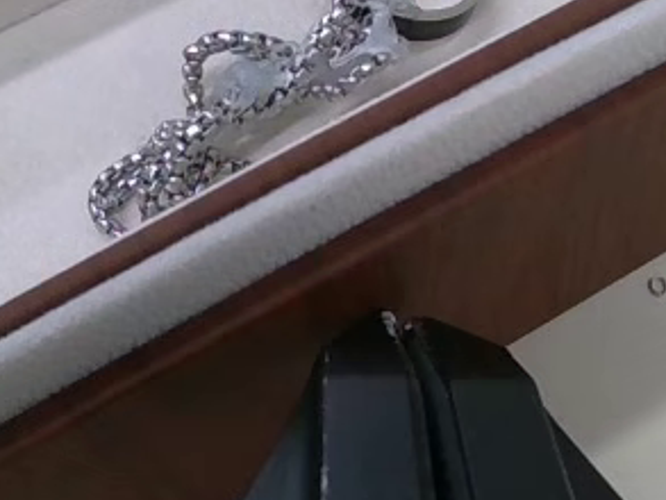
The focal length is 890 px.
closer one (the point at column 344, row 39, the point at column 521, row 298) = the point at column 521, row 298
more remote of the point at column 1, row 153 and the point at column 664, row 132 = the point at column 1, row 153
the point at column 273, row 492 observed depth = 0.07 m
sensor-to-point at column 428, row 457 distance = 0.07 m
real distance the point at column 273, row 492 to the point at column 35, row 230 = 0.08 m
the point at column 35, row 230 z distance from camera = 0.14 m
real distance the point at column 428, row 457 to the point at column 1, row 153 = 0.10 m
